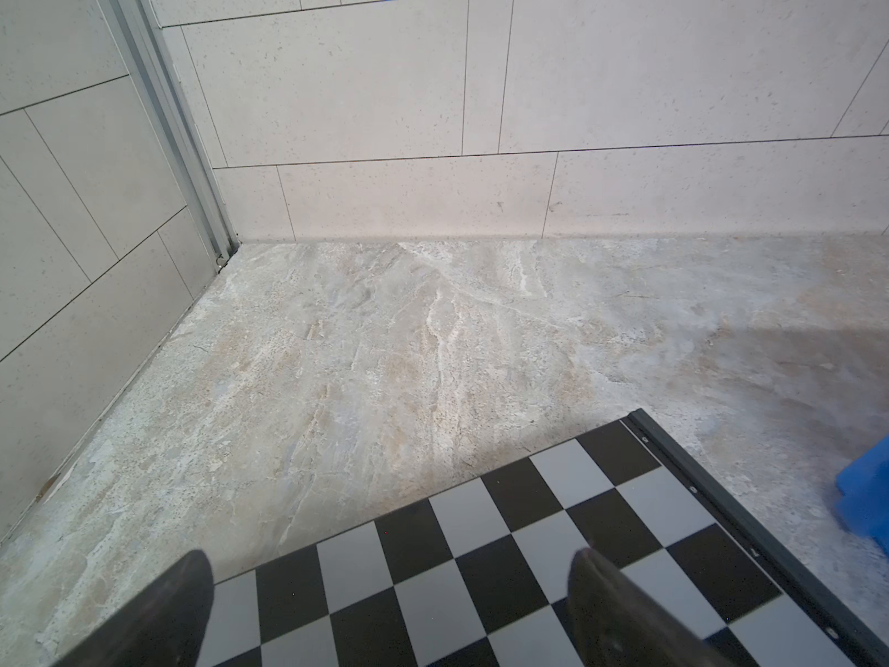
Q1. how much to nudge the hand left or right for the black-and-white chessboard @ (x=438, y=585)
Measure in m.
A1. For the black-and-white chessboard @ (x=438, y=585): 0.016 metres to the right.

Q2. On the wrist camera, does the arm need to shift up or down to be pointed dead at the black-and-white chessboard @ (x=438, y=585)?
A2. The answer is down.

